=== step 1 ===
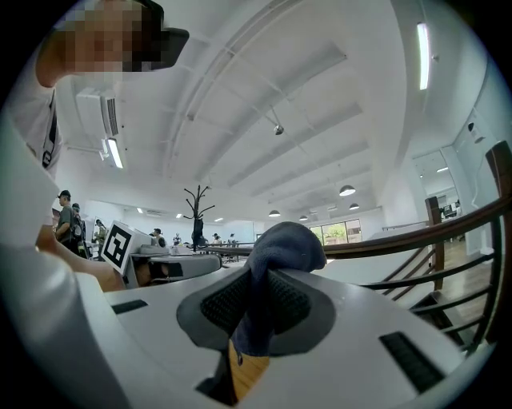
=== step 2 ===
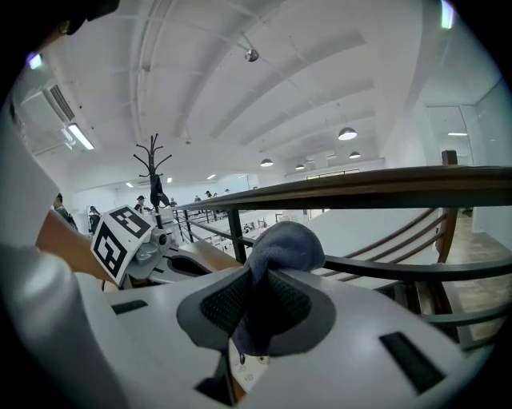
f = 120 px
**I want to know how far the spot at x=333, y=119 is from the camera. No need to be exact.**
~4.2 meters.

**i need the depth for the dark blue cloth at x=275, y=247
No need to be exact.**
~0.1 meters.

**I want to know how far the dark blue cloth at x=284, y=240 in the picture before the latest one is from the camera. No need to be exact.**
~0.1 meters.

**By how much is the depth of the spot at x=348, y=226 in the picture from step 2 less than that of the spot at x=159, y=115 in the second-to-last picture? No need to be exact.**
0.6 meters.

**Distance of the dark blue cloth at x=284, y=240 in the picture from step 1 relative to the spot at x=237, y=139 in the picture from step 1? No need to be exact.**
~3.9 meters.

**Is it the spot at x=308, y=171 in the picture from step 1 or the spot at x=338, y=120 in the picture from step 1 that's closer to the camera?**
The spot at x=338, y=120 in the picture from step 1.

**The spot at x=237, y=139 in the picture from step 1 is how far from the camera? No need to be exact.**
~3.4 meters.

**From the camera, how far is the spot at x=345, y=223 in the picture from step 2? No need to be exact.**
~1.6 meters.

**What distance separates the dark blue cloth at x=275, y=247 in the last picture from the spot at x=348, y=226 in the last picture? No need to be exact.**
~2.0 meters.

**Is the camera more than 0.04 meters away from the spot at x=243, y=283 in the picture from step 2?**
Yes.

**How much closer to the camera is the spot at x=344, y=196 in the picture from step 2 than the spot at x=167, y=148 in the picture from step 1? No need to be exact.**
2.9 meters.

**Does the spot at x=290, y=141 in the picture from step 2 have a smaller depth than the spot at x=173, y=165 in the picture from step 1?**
No.

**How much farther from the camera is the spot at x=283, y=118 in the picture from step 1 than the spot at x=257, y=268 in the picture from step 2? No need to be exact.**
2.9 meters.

